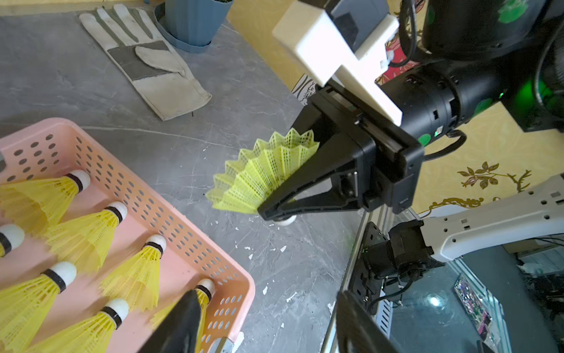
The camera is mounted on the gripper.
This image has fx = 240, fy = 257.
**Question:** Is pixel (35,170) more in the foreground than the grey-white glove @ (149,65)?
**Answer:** yes

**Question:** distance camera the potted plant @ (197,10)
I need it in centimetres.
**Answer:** 45.5 centimetres

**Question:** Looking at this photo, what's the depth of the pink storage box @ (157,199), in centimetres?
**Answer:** 26.6 centimetres

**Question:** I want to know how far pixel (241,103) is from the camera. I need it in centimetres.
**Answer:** 55.5 centimetres

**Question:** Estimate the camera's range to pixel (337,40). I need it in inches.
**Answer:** 4.5 inches

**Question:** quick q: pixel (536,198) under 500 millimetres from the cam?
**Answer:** yes

